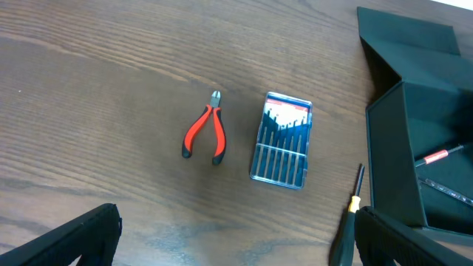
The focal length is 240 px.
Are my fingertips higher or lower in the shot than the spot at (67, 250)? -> higher
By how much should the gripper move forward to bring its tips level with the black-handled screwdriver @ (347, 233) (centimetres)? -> 13.9 centimetres
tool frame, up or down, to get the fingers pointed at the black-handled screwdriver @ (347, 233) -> down
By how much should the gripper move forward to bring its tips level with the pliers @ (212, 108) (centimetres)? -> 25.2 centimetres
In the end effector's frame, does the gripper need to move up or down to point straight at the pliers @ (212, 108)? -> down
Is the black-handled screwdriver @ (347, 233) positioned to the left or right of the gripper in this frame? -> right
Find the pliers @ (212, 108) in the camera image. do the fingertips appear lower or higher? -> lower
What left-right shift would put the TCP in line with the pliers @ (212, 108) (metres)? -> 0.036 metres left
